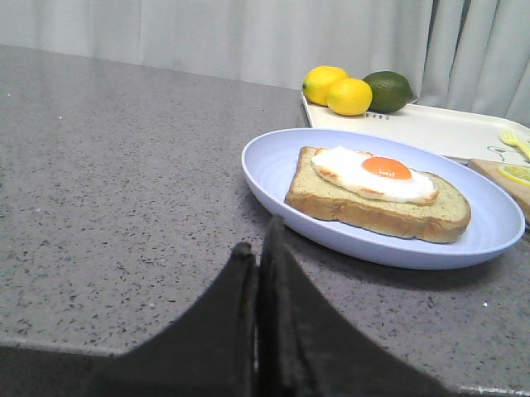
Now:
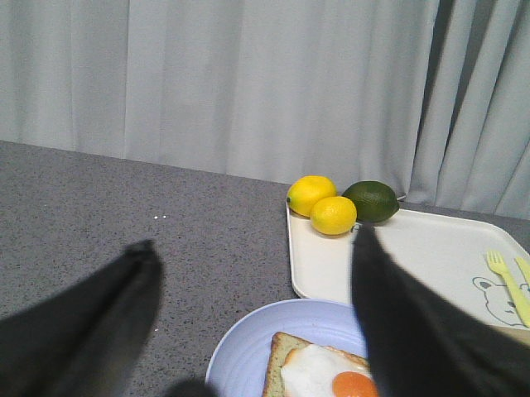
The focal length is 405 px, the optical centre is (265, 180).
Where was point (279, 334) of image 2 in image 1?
[306, 147]
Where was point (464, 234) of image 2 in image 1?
[477, 126]
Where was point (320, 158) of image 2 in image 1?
[332, 61]
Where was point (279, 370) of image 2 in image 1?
[310, 161]
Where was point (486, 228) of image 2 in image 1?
[497, 122]
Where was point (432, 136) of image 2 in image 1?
[443, 32]
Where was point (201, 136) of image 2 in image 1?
[215, 40]
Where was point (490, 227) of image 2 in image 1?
[502, 120]
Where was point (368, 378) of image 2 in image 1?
[397, 161]
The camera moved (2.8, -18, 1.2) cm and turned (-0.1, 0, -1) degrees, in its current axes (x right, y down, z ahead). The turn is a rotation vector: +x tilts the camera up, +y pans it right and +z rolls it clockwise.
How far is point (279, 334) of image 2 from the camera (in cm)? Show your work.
In image 1: (306, 147)
Lens distortion: small
With the camera's turn undone = (306, 147) rotated by (0.1, 0, 1) degrees = (307, 147)
Parallax in y = 147 - 334 = -187 px
Pixels from centre = 147 - 180 = -33 px
Depth = (focal length · move down - pixels from centre · move ahead) / parallax = (405 · (-18) - (-33) · 1.2) / (-187) = (-7290 - (-39.6)) / (-187) = -7250.4 / (-187) = 38.8 cm
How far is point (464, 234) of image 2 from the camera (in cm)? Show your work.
In image 1: (477, 126)
Lens distortion: small
With the camera's turn undone = (477, 126) rotated by (0.1, 0, 1) degrees = (478, 129)
Parallax in y = 129 - 234 = -105 px
Pixels from centre = 129 - 180 = -51 px
Depth = (focal length · move down - pixels from centre · move ahead) / parallax = (405 · (-18) - (-51) · 1.2) / (-105) = (-7290 - (-61.2)) / (-105) = -7228.8 / (-105) = 68.8 cm
